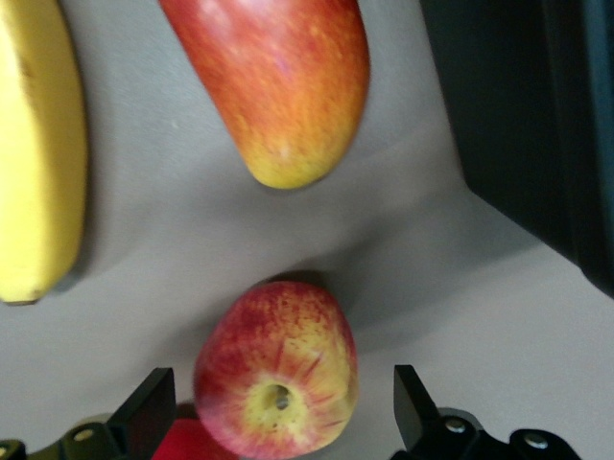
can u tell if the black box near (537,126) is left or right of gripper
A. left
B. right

B

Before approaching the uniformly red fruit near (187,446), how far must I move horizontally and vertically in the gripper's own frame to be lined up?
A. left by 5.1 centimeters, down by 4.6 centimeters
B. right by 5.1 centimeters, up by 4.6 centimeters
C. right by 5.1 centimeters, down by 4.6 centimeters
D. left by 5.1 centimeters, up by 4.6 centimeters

A

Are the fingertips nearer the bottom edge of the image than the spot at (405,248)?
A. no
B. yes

B

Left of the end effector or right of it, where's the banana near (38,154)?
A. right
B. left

B

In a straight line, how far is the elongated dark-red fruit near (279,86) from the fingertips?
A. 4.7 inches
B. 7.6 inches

A

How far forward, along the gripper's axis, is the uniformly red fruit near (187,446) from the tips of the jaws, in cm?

1.7 centimeters.

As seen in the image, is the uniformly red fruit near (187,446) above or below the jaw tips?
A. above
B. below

B

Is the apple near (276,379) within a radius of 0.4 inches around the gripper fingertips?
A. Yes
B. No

B

